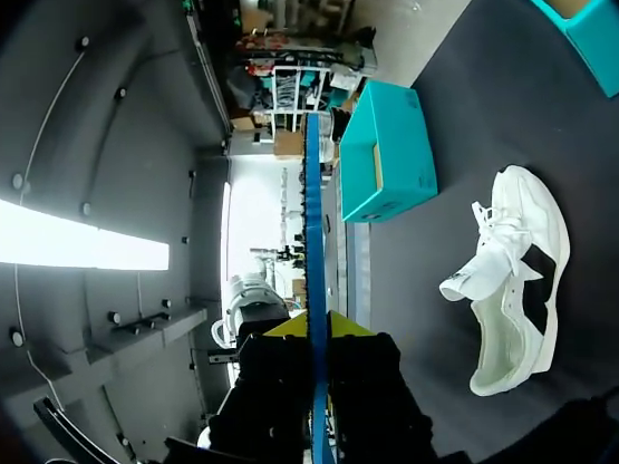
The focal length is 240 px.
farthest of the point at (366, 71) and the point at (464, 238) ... The point at (366, 71)
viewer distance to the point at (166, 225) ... 3.73 metres
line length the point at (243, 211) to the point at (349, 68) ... 3.46 metres
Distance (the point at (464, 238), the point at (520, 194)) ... 0.19 metres
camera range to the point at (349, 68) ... 2.62 metres
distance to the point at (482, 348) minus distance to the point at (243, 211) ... -4.64 metres
